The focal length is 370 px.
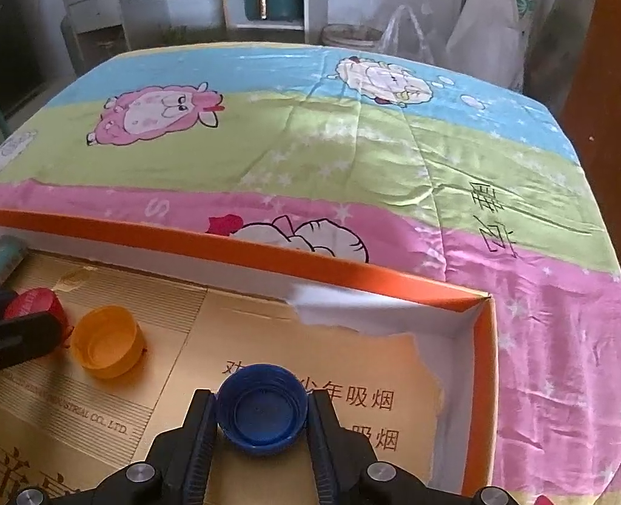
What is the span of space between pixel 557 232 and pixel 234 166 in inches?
8.14

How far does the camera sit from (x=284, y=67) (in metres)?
0.327

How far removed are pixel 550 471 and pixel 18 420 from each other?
8.84 inches

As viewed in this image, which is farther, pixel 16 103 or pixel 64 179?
pixel 16 103

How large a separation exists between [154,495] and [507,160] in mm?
287

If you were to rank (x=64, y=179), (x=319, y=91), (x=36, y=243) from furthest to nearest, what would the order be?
(x=319, y=91) > (x=64, y=179) > (x=36, y=243)

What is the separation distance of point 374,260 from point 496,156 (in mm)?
153

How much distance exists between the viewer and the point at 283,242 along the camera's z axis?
0.180 meters

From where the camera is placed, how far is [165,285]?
0.520 ft

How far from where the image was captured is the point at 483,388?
10.8 centimetres

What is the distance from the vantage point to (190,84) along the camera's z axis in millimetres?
308

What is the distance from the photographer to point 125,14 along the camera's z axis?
1.303 meters

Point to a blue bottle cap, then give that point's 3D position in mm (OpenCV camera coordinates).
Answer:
[262,415], at (-15, 53, 114)

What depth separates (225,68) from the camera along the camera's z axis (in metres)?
0.331

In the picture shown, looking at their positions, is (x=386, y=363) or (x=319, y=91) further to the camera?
(x=319, y=91)

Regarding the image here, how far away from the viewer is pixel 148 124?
0.261m

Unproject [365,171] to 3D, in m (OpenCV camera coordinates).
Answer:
(0.034, -0.049, 0.221)

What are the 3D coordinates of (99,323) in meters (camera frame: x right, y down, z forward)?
(-0.086, 0.027, 0.134)
